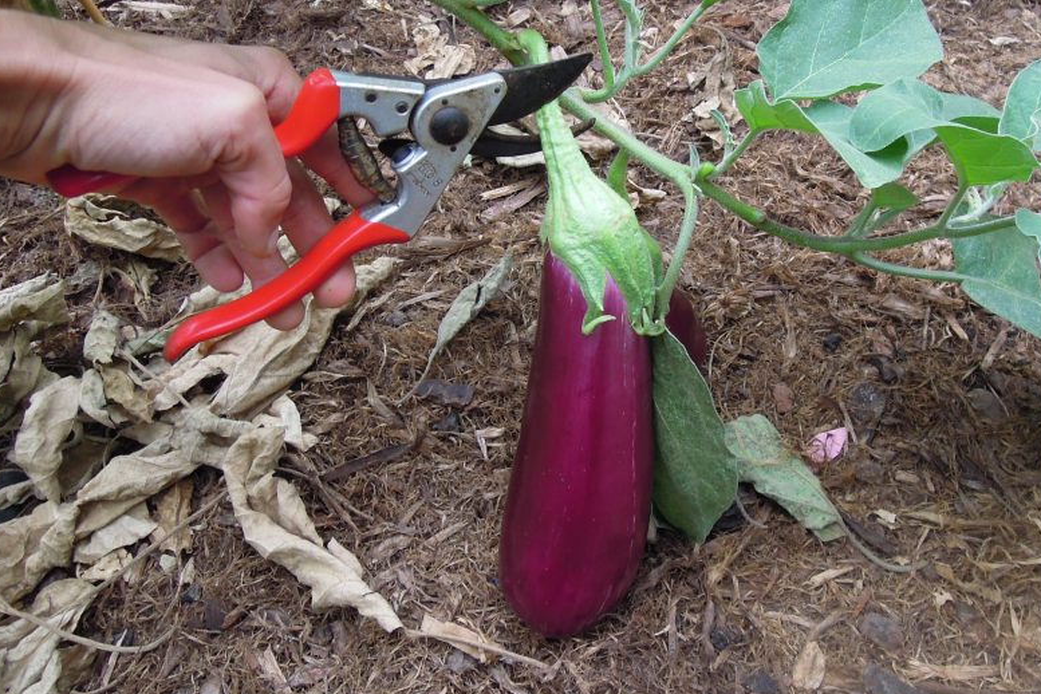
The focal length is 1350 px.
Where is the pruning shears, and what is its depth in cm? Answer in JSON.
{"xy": [410, 149], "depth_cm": 57.2}
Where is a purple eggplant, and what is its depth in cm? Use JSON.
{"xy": [579, 465], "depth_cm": 56.7}
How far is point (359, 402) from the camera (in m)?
0.684
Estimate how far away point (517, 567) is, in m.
0.578
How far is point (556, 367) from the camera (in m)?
0.574
